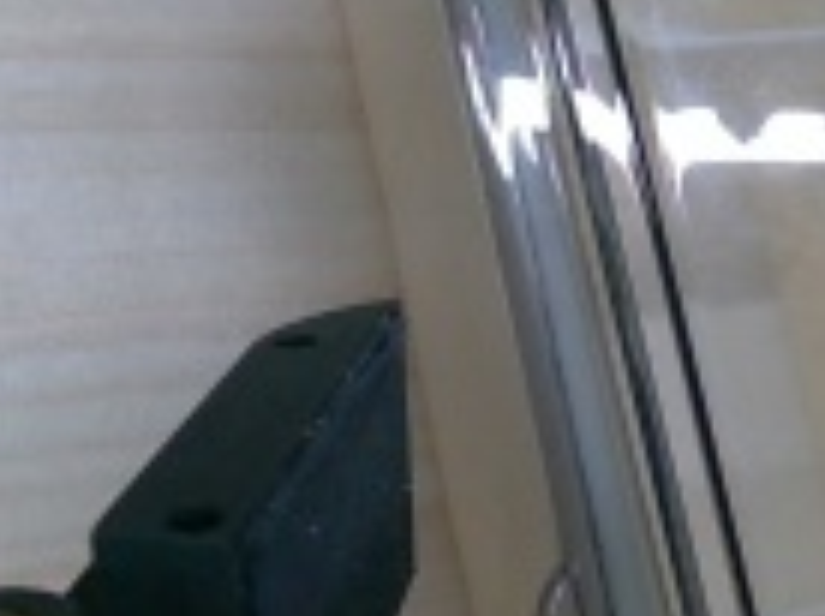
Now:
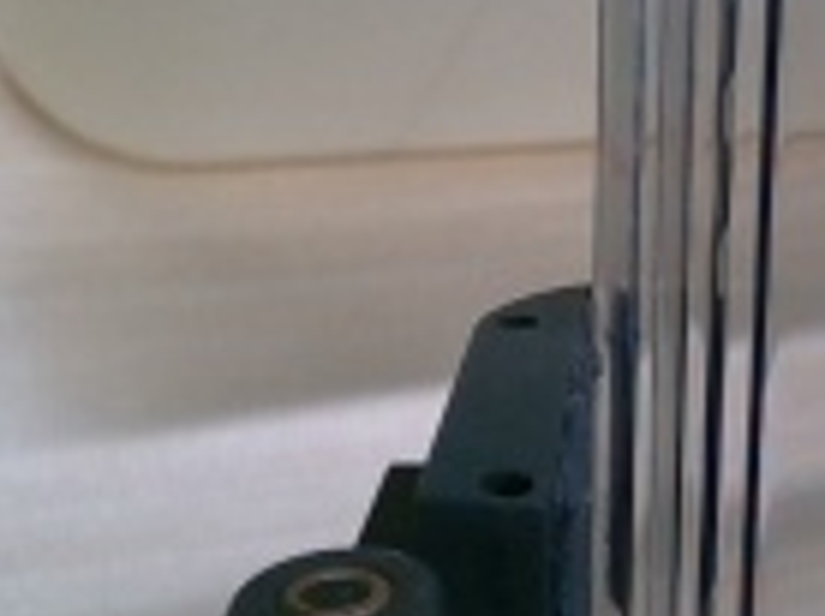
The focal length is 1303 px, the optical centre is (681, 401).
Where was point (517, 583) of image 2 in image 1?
on the gripper
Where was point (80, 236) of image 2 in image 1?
out of view
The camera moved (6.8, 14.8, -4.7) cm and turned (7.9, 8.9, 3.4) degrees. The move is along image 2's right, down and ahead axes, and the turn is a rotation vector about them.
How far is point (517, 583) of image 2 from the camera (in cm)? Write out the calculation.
In image 1: it moves with the camera, so can't triangulate
Depth by eye ≈ 7.8 cm
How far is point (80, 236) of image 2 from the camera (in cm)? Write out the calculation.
In image 1: out of view, so can't triangulate
Depth by eye ≈ 19.0 cm
